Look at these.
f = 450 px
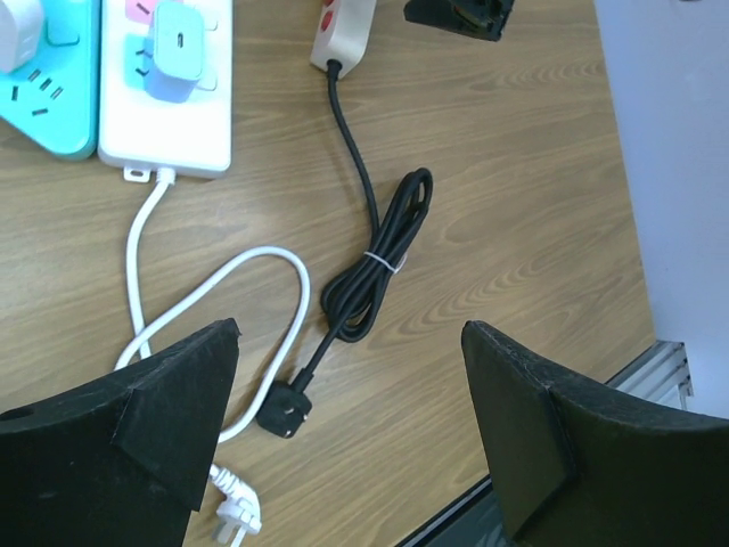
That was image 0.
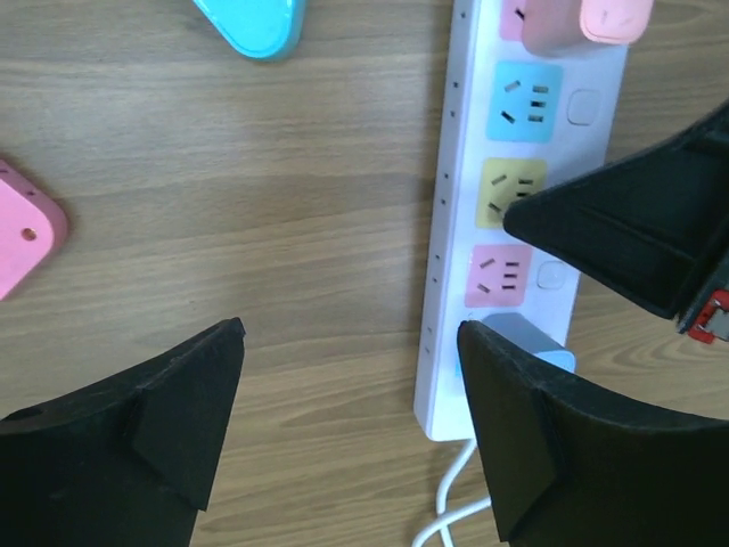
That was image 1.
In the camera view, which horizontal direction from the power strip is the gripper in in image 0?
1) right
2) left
1)
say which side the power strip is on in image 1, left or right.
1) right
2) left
1)
